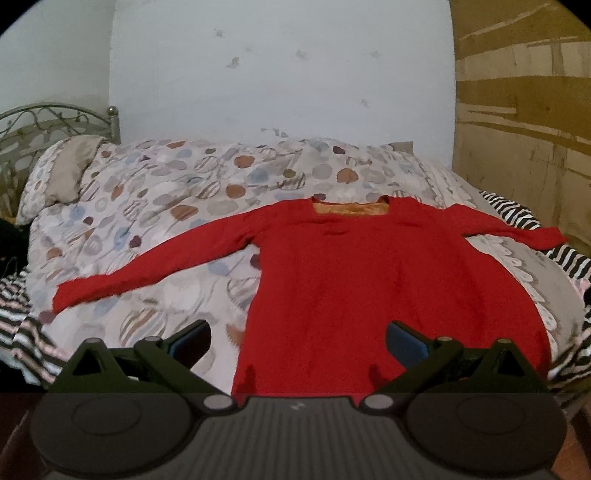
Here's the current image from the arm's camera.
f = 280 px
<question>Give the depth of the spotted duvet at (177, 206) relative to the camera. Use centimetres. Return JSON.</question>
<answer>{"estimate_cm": 58.8}</answer>
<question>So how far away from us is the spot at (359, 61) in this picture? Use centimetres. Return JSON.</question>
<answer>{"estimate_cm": 130.0}</answer>
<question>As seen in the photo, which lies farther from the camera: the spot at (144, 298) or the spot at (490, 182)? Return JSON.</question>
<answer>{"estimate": "spot at (490, 182)"}</answer>
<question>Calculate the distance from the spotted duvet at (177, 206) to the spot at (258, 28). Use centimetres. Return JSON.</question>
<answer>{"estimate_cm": 141.2}</answer>
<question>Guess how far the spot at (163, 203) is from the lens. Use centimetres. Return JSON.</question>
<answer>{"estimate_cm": 58.0}</answer>
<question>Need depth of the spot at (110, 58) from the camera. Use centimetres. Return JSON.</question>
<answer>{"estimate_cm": 123.7}</answer>
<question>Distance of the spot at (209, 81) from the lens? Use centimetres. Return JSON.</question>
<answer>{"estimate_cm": 139.1}</answer>
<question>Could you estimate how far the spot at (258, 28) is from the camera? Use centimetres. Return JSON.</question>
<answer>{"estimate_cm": 122.4}</answer>
